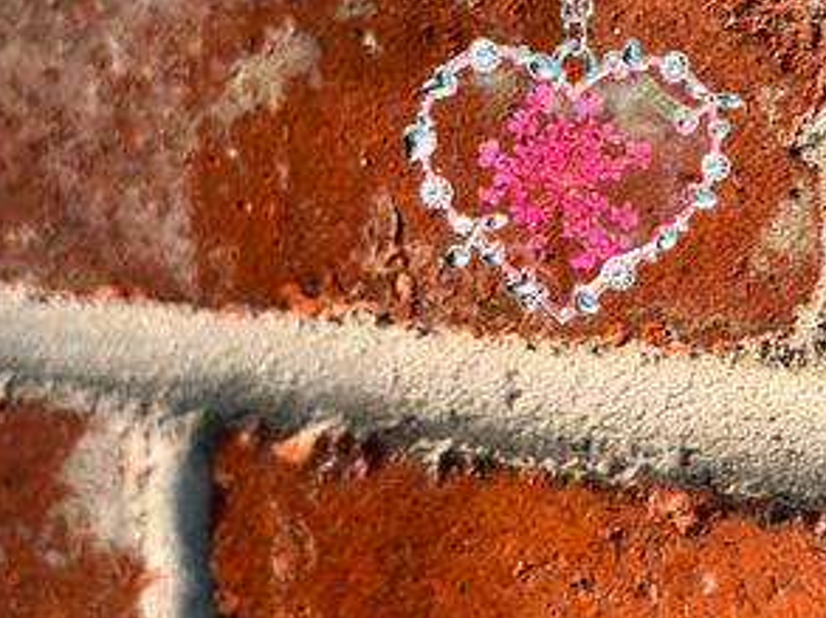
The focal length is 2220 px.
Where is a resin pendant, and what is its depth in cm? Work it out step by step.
Pixel: (568, 165)
Edges: (413, 162), (725, 159)
Apparent size = √((725 − 413)² + (162 − 159)²) = 312 px
Physical size ≈ 3.4 cm
Distance = focal length × physical size / apparent size = 2220 × 3.4 / 312 = 24.2 cm
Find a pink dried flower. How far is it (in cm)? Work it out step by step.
Pixel: (565, 173)
Edges: (528, 94), (601, 261)
Apparent size = √((601 − 528)² + (261 − 94)²) = 182 px
Physical size ≈ 2.0 cm
Distance = focal length × physical size / apparent size = 2220 × 2.0 / 182 = 24.4 cm
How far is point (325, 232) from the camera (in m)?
0.264
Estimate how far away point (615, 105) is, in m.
0.238
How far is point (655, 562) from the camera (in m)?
0.247
